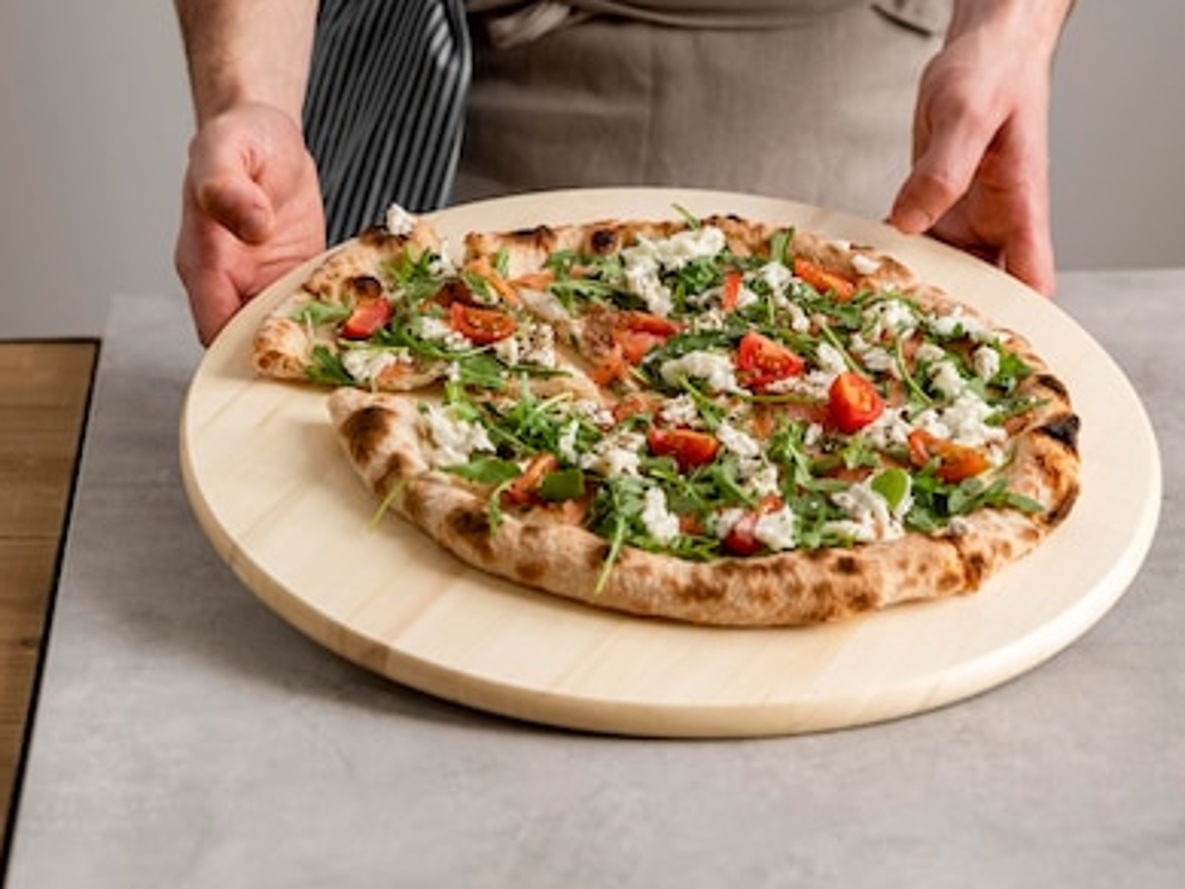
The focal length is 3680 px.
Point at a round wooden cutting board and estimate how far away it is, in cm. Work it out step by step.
Location: (619, 656)
Endpoints: (199, 519), (1140, 546)
Size in pixels = sqrt((1140 - 199)^2 + (546 - 519)^2) = 941 px
Real size: about 33.8 cm
Distance = focal length * real size / size in pixels = 3680 * 33.8 / 941 = 132.2 cm
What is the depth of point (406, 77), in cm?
180.2
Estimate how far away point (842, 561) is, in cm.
130.8
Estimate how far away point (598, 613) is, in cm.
132.3
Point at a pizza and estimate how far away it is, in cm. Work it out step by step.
Location: (680, 415)
Endpoints: (254, 348), (1076, 482)
Size in pixels = sqrt((1076 - 254)^2 + (482 - 348)^2) = 833 px
Real size: about 32.3 cm
Distance = focal length * real size / size in pixels = 3680 * 32.3 / 833 = 142.7 cm
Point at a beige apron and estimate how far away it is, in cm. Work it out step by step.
Location: (693, 59)
Endpoints: (473, 53), (924, 59)
Size in pixels = sqrt((924 - 473)^2 + (59 - 53)^2) = 451 px
Real size: about 22.3 cm
Distance = focal length * real size / size in pixels = 3680 * 22.3 / 451 = 182.0 cm
